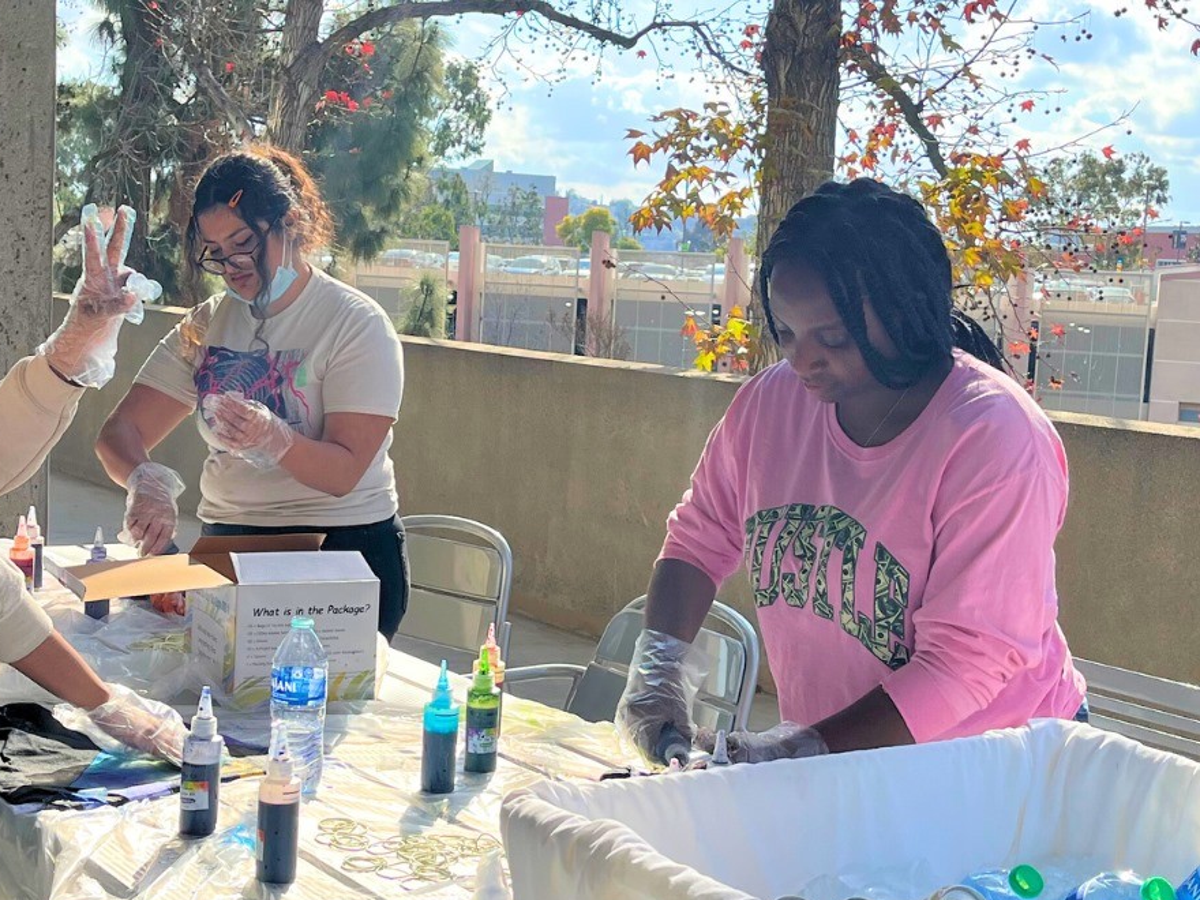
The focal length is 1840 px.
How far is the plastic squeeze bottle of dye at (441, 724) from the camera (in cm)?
252.5
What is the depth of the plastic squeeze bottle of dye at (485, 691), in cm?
266.8
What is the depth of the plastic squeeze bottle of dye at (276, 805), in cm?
215.4
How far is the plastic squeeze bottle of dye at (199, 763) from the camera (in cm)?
232.0
